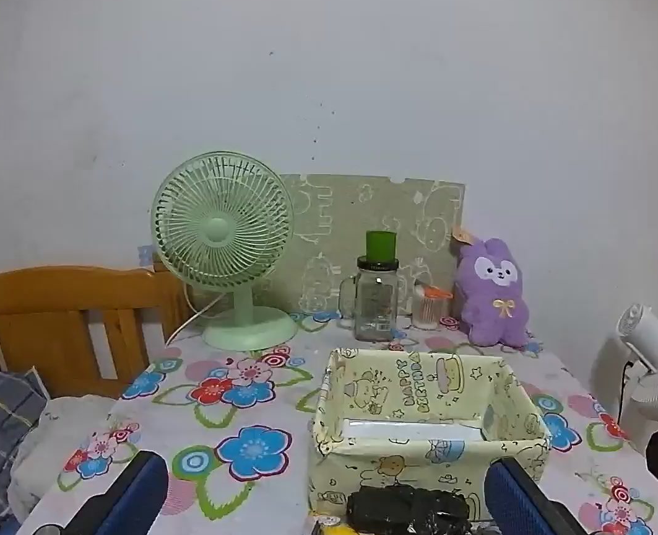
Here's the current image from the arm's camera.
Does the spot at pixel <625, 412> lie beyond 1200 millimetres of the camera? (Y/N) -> N.
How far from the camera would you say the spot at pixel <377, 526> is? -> Approximately 21.8 centimetres.
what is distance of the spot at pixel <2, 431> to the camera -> Approximately 55.9 centimetres.
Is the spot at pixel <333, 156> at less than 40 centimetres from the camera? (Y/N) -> N.
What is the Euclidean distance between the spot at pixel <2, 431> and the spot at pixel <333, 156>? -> Approximately 93.4 centimetres.
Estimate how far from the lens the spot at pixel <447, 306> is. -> Approximately 77.7 centimetres.
